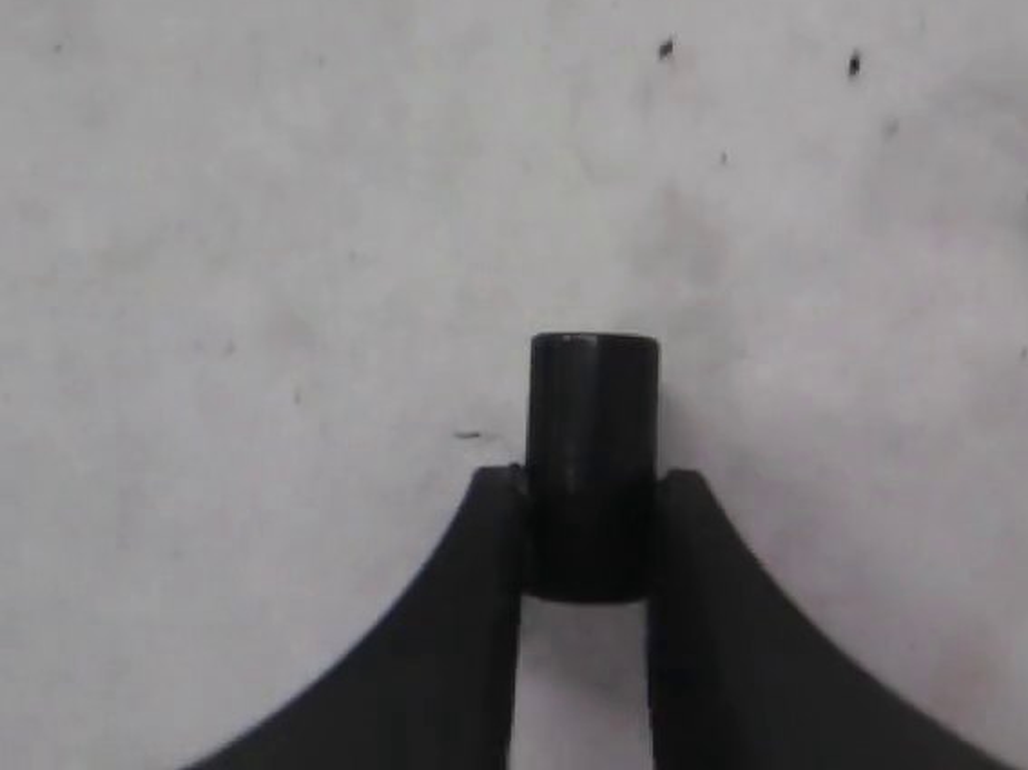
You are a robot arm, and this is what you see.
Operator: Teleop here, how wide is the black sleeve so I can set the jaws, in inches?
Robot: 0.7
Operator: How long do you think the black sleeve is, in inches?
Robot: 1.3
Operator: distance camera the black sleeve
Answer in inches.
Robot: 4.5
